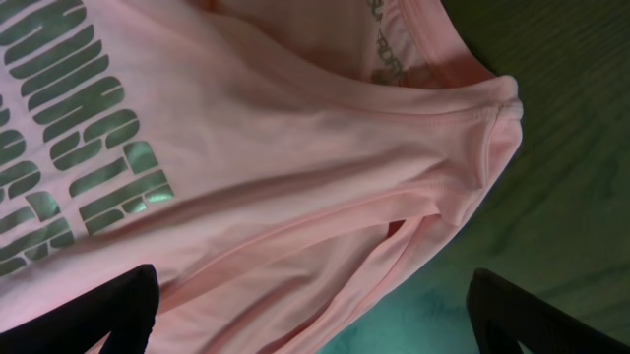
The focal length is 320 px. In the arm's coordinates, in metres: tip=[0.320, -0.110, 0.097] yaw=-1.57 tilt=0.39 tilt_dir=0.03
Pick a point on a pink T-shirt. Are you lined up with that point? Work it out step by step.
Pink T-shirt: at (213, 158)
Where the gripper would land: (315, 226)
Offset right in the image ≈ -0.063 m
Offset up in the image ≈ 0.041 m
Image right, in the arm's axes = (cos(yaw), sin(yaw)) = (cos(-1.57), sin(-1.57)) = (0.001, -1.000)
Image up, in the arm's axes = (-sin(yaw), cos(yaw)) = (1.000, 0.001)
Move = offset right × image right + offset up × image up = -0.063 × (0.001, -1.000) + 0.041 × (1.000, 0.001) = (0.041, 0.063) m
New position = tip + move = (0.320, -0.110) + (0.041, 0.063) = (0.361, -0.047) m
Length of the move = √(0.041² + 0.063²) = 0.075 m
Lined up (within 0.02 m)? 0.075 ≥ 0.02, so no
